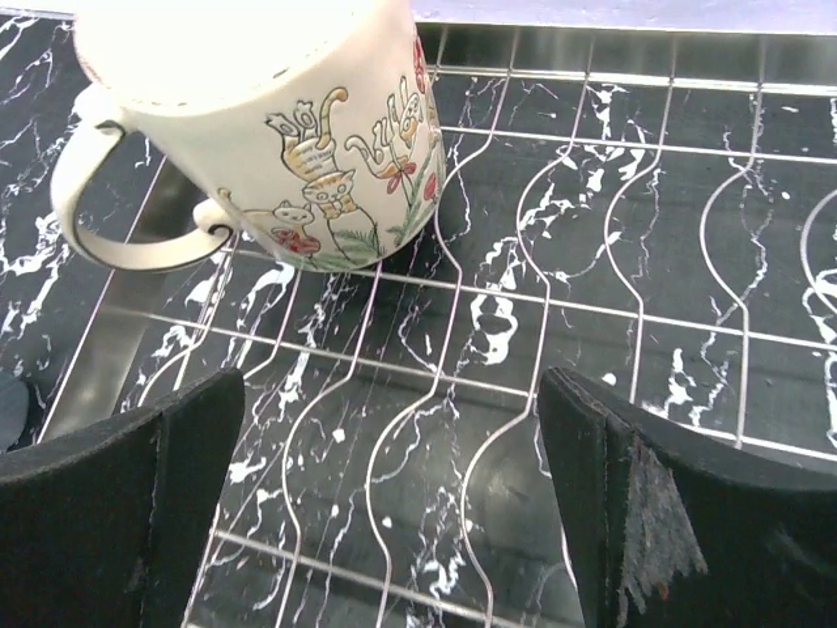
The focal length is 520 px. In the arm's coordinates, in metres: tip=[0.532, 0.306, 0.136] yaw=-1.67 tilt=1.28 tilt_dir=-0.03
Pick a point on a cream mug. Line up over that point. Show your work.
Cream mug: at (294, 110)
Going straight down, the gripper lands at: (449, 438)
Gap right in the image: about -0.019 m
Gap up in the image: about 0.066 m
Image right, in the arm's axes = (cos(yaw), sin(yaw)) = (cos(-1.67), sin(-1.67)) = (-0.099, -0.995)
Image up, in the arm's axes = (-sin(yaw), cos(yaw)) = (0.995, -0.099)
Move = gap right * image right + gap up * image up = -0.019 * (-0.099, -0.995) + 0.066 * (0.995, -0.099) = (0.068, 0.012) m
New position = tip + move = (0.532, 0.306) + (0.068, 0.012) = (0.600, 0.318) m
Length of the move = sqrt(0.068^2 + 0.012^2) = 0.069 m
Lined up to begin with (within 0.02 m)? 0.069 >= 0.02, so no
